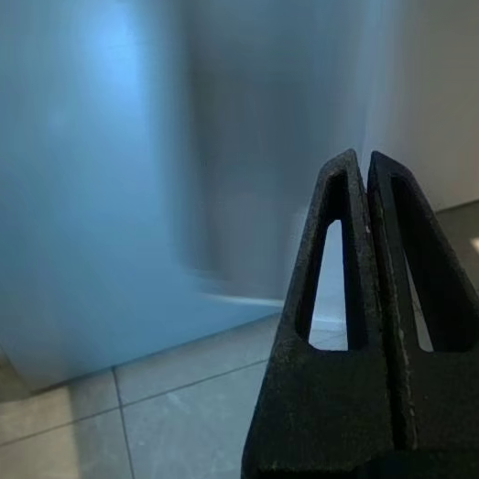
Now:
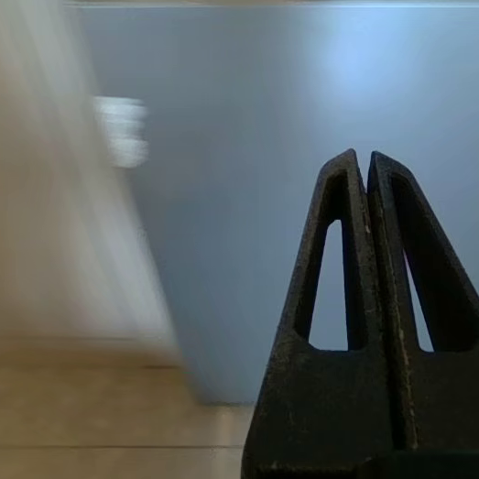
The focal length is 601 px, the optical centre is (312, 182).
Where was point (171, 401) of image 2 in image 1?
[5, 399]
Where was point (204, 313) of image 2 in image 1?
[10, 289]
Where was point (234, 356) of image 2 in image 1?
[55, 328]
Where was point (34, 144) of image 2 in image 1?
out of view
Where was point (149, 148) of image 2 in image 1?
out of view
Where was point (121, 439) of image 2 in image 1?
out of view
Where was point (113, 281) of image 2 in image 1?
out of view
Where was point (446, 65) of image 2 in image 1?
out of view
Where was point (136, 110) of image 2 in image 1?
out of view
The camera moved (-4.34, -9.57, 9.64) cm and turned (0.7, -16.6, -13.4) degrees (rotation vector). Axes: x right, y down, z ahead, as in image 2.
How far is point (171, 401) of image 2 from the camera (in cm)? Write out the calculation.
Same point in image 1: (5, 399)
Lens distortion: small
Corrected for the turn = (5, 399) rotated by (-0.7, 16.6, 13.4) degrees = (162, 334)
Disparity in y = 334 - 401 = -67 px
Pixels from centre = 334 - 182 = 152 px
Depth = (focal length × move down - pixels from centre × move ahead) / disparity = (601 × (-9.57) - 152 × 9.64) / (-67) = (-5751.57 - 1465.28) / (-67) = -7216.85 / (-67) = 107.7 cm
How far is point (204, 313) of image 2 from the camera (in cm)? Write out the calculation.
Same point in image 1: (10, 289)
Lens distortion: small
Corrected for the turn = (10, 289) rotated by (-0.7, 16.6, 13.4) degrees = (188, 239)
Disparity in y = 239 - 313 = -74 px
Pixels from centre = 239 - 182 = 57 px
Depth = (focal length × move down - pixels from centre × move ahead) / disparity = (601 × (-9.57) - 57 × 9.64) / (-74) = (-5751.57 - 549.48) / (-74) = -6301.05 / (-74) = 85.1 cm
